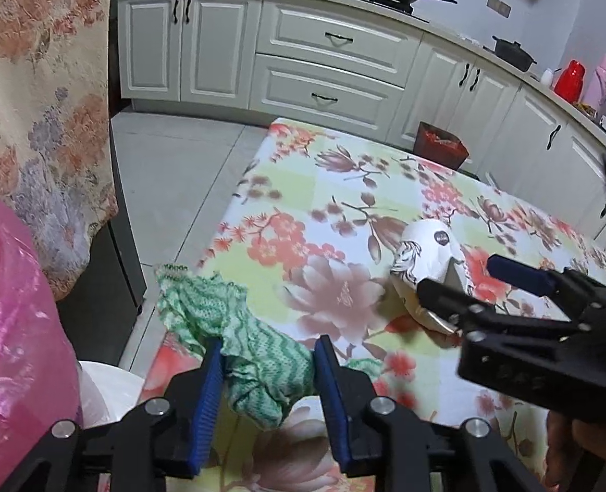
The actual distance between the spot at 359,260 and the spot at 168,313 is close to 16.7cm.
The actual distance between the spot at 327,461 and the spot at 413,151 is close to 162.3cm.
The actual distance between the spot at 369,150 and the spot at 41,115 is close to 40.6cm.
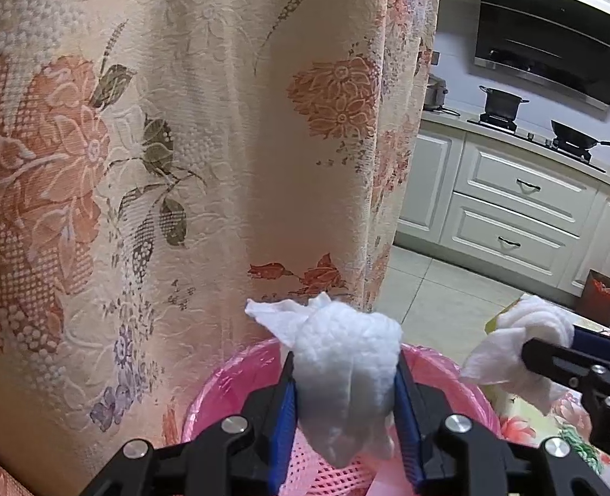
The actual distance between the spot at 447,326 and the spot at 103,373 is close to 141.0cm.
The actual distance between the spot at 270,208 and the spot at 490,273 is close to 173.5cm.
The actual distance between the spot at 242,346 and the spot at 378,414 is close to 20.1cm.
